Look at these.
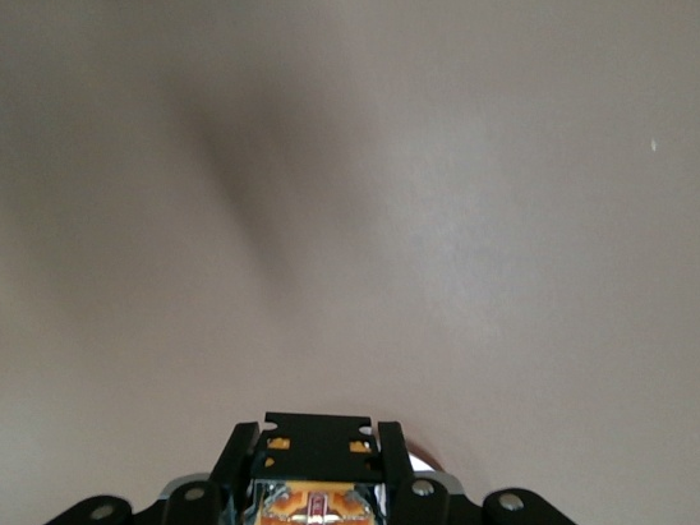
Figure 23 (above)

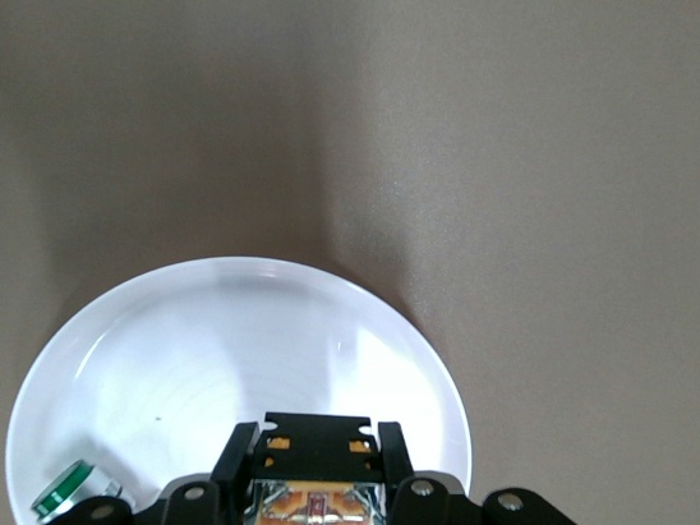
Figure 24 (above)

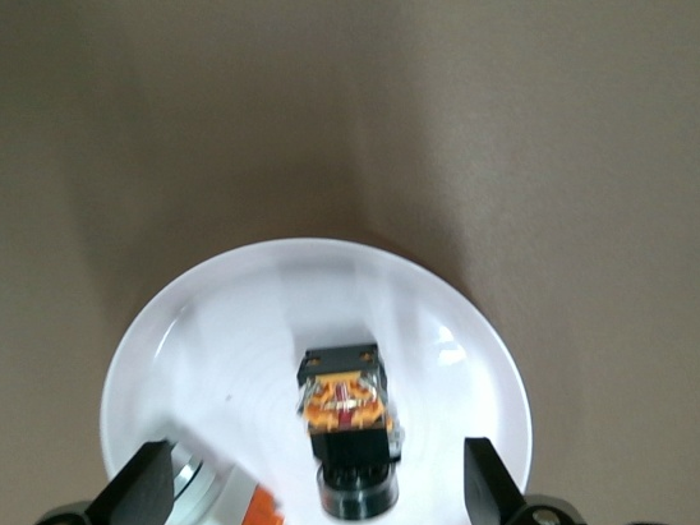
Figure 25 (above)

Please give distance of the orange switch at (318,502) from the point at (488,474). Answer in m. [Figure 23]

~0.349 metres

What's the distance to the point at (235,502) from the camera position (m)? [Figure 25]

~0.216 metres

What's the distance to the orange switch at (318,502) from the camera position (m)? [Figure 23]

~0.120 metres

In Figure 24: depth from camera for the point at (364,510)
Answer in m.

~0.121 metres

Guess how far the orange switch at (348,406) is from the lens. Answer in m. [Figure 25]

~0.193 metres

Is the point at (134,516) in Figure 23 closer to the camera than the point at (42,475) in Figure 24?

yes

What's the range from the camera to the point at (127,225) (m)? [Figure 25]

~0.211 metres

